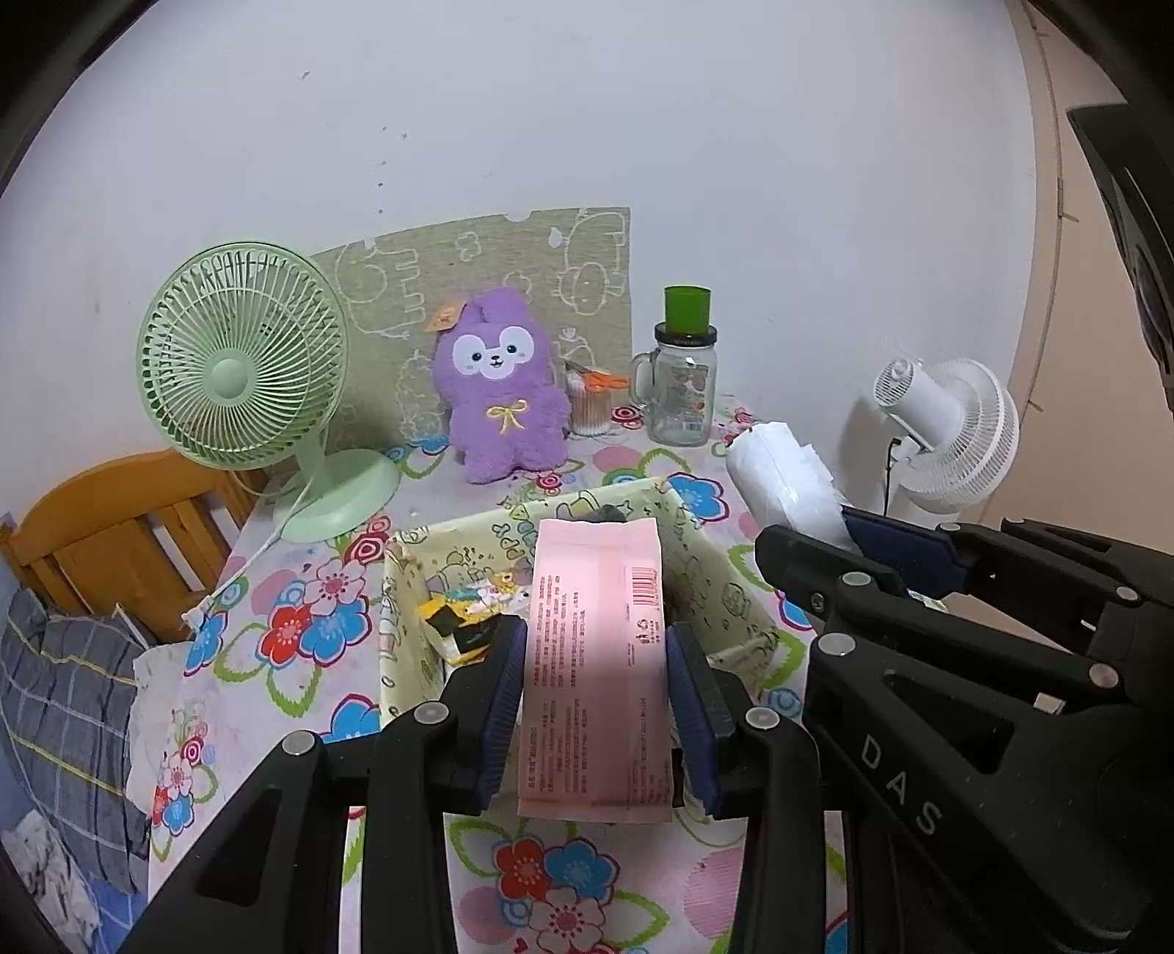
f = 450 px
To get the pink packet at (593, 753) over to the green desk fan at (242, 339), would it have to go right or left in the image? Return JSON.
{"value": "left"}
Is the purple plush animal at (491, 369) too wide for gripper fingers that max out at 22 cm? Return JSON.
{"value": false}
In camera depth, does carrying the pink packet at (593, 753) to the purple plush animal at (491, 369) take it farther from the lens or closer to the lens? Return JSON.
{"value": "farther"}
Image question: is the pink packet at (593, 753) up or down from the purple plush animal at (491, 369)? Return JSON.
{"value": "down"}
